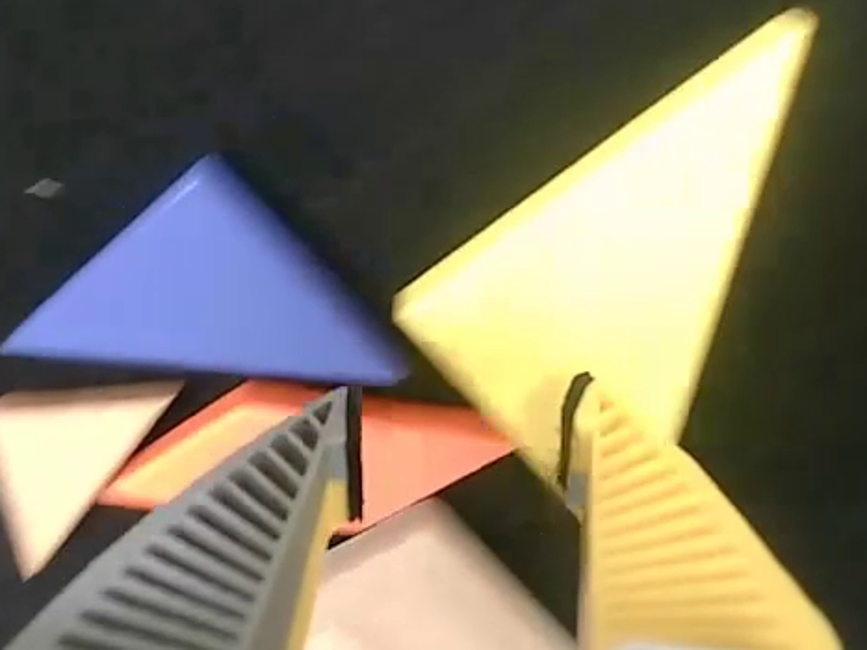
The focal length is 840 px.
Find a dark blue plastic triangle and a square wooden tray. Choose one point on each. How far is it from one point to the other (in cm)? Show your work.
Dark blue plastic triangle: pixel (208, 288), depth ≈ 14.1 cm
Square wooden tray: pixel (422, 632), depth ≈ 17.8 cm
Gap in the image plane ≈ 8.1 cm
Depth gap = 17.8 - 14.1 = 3.7 cm
Distance = sqrt(gap in the image plane^2 + depth gap^2) = sqrt(8.1^2 + 3.7^2) = 8.9 cm
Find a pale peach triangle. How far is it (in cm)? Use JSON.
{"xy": [51, 455], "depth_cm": 16.0}
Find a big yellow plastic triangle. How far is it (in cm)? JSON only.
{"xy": [608, 251], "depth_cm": 13.5}
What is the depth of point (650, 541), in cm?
9.8
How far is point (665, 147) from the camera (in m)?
0.127
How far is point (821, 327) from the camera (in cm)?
14.3
